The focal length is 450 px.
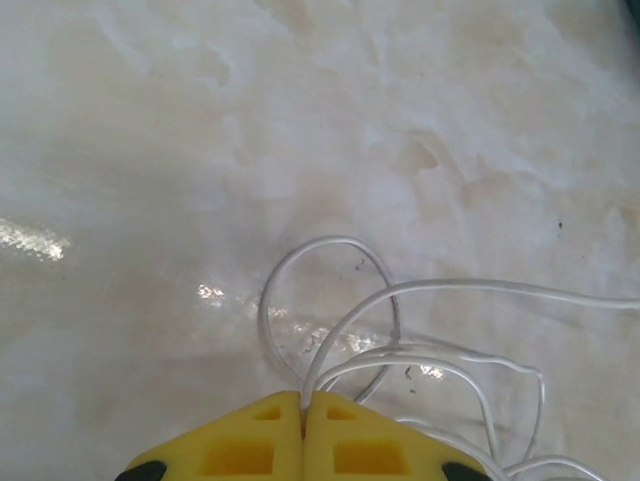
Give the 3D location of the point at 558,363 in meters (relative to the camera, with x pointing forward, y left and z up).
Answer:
(0.159, -0.084, -0.044)

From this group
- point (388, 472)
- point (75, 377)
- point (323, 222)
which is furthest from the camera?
point (323, 222)

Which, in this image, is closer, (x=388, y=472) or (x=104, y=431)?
(x=388, y=472)

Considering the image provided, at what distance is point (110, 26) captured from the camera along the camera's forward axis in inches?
4.31

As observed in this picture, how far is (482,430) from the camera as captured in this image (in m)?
0.145

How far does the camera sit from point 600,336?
0.551 feet

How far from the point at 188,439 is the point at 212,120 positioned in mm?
81

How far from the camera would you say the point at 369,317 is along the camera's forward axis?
13.2cm

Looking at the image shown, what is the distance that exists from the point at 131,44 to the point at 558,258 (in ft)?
0.501

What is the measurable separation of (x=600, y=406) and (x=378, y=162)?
125 millimetres

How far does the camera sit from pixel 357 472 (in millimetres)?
73

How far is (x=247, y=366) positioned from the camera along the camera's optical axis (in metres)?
0.118

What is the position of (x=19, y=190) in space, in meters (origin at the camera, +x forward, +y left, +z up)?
(0.100, 0.070, 0.012)

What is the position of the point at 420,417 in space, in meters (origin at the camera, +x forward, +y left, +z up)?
(0.137, -0.031, -0.054)

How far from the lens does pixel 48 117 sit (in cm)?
10.3

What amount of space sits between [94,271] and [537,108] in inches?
6.05

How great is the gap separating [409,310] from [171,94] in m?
0.092

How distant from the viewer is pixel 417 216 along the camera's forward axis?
14.0 centimetres

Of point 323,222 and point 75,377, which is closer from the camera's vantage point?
point 75,377

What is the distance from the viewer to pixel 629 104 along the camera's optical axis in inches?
7.10

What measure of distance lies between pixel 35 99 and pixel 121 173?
25 mm

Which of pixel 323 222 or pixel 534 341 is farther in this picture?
pixel 534 341

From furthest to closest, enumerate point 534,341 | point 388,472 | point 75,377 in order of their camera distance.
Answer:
point 534,341, point 75,377, point 388,472
